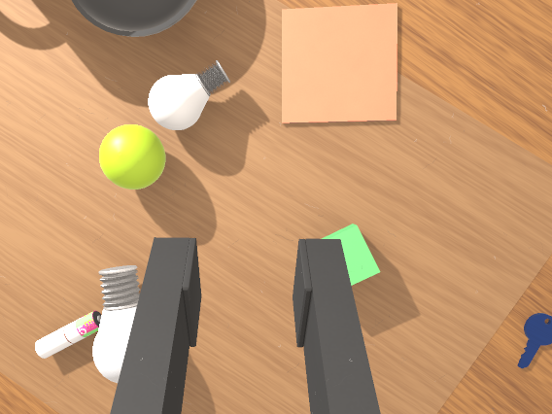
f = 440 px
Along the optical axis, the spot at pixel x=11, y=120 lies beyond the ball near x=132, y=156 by 0.047 meters.
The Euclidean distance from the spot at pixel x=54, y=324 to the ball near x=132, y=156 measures 0.148 meters.
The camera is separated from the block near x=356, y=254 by 0.281 meters.
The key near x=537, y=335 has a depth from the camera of 0.296 meters.
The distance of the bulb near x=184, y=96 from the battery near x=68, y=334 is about 0.184 meters.
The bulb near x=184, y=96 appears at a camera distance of 0.278 meters.
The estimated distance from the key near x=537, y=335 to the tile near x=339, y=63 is 0.221 meters.
